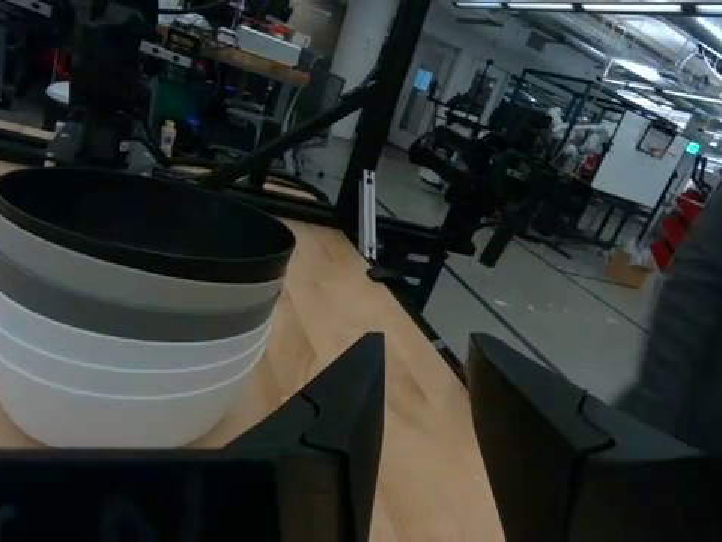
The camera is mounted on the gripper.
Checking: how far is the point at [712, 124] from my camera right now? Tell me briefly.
Somewhere near 4.7 m.

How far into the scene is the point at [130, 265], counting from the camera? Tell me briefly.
Estimated at 0.2 m.

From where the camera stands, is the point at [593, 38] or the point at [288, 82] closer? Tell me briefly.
The point at [288, 82], I think.

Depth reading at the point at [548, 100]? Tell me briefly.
Somewhere near 4.9 m.

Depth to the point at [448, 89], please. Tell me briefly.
5.1 m or so.

